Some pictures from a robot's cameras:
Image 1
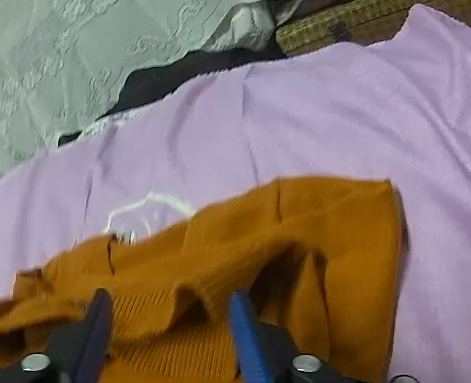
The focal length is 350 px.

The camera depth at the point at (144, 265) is 25.9 cm.
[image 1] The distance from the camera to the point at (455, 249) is 16.1 cm.
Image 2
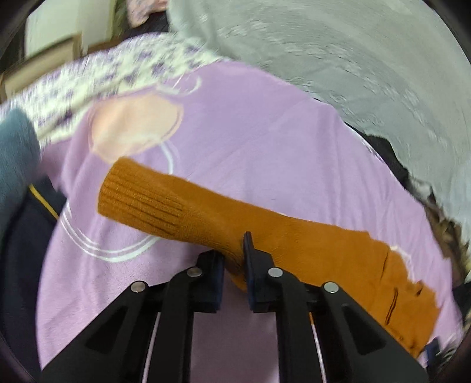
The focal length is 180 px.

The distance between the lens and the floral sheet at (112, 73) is 28.4 cm.
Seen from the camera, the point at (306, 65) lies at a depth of 37.2 cm.
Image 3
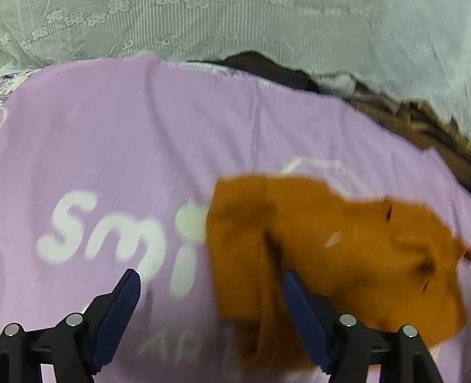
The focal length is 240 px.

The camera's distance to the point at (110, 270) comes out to 14.2 cm.
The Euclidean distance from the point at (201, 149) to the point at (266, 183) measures 8.1 cm.
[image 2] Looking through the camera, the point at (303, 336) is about 4.2 cm away.
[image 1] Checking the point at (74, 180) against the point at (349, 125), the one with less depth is the point at (349, 125).
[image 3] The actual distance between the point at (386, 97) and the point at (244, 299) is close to 57.8 cm.
